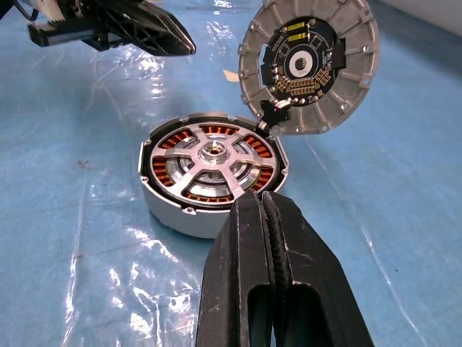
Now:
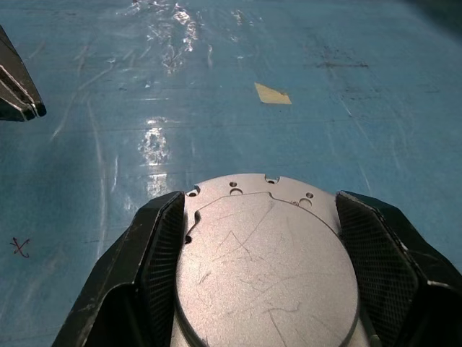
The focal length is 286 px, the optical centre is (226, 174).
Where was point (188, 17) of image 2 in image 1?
hidden
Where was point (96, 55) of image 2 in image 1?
[105, 59]
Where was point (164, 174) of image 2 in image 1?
hidden
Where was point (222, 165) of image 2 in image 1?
hidden
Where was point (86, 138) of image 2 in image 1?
[109, 108]
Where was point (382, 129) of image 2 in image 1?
hidden
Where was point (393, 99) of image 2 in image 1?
hidden
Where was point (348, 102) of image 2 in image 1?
hidden
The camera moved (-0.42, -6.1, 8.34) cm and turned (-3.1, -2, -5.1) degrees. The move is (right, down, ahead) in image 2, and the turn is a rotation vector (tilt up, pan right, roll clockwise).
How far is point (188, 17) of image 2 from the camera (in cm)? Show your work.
Same point in image 1: hidden, so can't triangulate
Estimated depth ≈ 31.2 cm
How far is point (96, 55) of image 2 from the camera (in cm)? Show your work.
Same point in image 1: (105, 59)
Lens distortion: small
Without the rotation = (105, 59) rotated by (3.1, 2, 5.1) degrees = (125, 32)
Disparity in x = 125 - 96 = 29 px
Pixels from centre = 125 - 226 = -101 px
Depth = (focal length × move right - pixels from centre × move ahead) / disparity = (286 × (-0.42) - (-101) × 8.34) / 29 = (-120.12 - (-842.34)) / 29 = 722.22 / 29 = 24.9 cm
